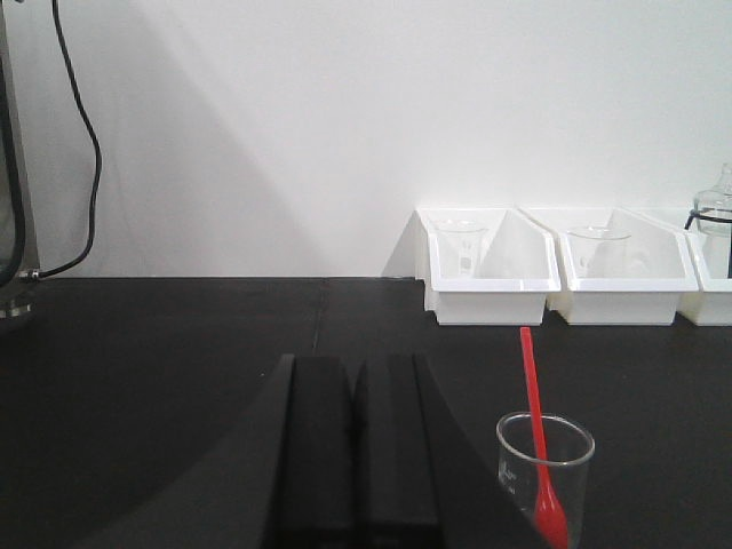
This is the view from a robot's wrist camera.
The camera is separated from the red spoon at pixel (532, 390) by 0.386 metres.
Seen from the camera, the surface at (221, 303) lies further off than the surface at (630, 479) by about 0.366 metres.
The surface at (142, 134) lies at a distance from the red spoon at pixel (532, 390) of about 0.693 metres.
